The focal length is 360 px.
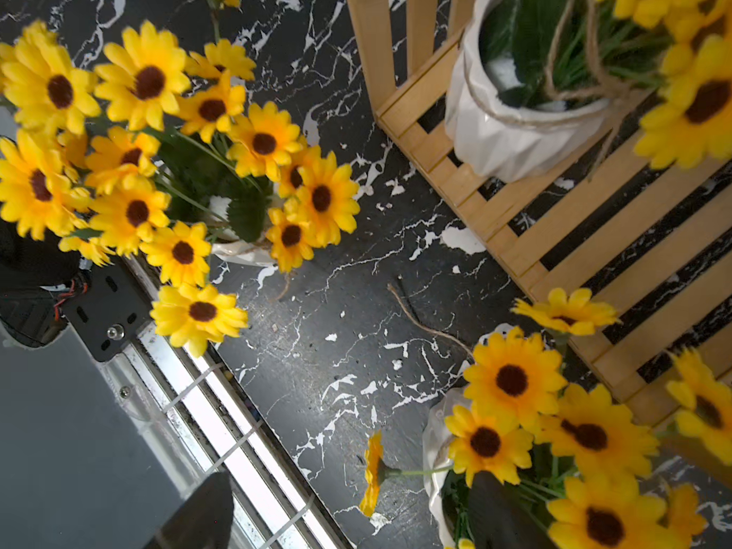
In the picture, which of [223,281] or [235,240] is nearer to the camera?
[235,240]

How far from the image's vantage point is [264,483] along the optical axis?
0.967 ft

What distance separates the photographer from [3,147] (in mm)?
130

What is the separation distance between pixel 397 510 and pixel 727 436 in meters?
0.233

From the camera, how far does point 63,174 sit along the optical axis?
0.131 m

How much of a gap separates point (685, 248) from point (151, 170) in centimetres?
31.2

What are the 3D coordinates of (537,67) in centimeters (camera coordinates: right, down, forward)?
(8.1, -9.1, 17.5)

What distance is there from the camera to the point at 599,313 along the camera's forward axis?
13.5cm

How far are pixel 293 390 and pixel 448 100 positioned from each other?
0.232 metres

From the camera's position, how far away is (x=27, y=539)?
32.0 cm

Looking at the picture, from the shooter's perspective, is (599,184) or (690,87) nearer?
(690,87)

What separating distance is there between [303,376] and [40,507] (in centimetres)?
29.0

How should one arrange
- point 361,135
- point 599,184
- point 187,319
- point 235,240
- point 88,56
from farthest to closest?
point 88,56
point 361,135
point 599,184
point 235,240
point 187,319

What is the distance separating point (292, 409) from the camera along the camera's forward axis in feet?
0.961

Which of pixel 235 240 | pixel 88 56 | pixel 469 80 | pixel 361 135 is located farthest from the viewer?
pixel 88 56

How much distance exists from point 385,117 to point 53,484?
430mm

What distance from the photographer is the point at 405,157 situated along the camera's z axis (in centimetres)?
28.7

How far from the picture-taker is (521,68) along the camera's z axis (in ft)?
0.595

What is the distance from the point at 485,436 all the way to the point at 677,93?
0.413 feet

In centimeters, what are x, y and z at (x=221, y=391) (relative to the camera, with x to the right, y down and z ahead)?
(-12.6, 9.5, 30.2)

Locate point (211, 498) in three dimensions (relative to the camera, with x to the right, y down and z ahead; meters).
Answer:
(-0.035, 0.047, 0.077)

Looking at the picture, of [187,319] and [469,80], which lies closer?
[187,319]

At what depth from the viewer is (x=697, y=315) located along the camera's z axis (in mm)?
239
